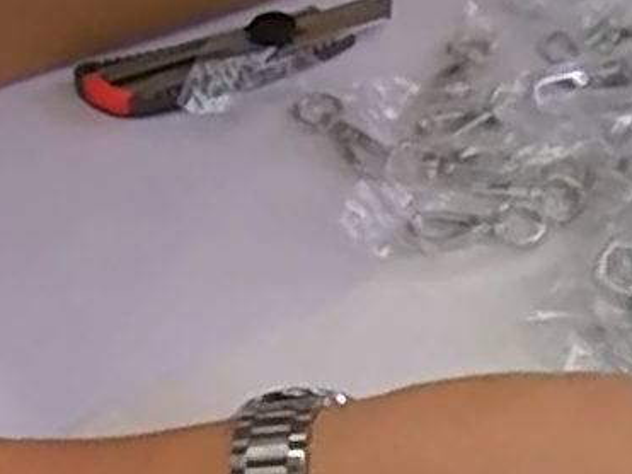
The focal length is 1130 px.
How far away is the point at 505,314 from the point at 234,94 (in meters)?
0.17

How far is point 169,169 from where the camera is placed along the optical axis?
497 mm

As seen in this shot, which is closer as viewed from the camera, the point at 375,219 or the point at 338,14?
the point at 375,219

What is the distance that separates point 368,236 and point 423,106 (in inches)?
3.22

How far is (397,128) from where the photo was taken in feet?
1.68

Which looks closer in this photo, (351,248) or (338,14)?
(351,248)

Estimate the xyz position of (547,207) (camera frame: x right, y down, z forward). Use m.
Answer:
(0.099, -0.012, 0.488)

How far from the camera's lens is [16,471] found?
0.31 meters

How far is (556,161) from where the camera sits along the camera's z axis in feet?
1.61

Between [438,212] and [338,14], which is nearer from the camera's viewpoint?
[438,212]

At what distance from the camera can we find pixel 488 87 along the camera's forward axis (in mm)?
526

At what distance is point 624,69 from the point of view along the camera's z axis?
0.52 m

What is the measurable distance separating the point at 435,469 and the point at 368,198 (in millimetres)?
224

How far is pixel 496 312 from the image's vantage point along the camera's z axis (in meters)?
0.45

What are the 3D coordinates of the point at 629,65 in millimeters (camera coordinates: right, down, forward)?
(142, -77, 518)

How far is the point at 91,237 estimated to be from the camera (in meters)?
0.47

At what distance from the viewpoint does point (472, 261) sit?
0.47 metres

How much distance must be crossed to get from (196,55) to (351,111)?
0.253ft

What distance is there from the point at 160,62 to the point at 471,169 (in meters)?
0.15

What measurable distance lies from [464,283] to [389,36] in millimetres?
157

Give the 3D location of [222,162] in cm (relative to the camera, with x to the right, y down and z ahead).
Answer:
(-4.2, -3.2, 50.2)
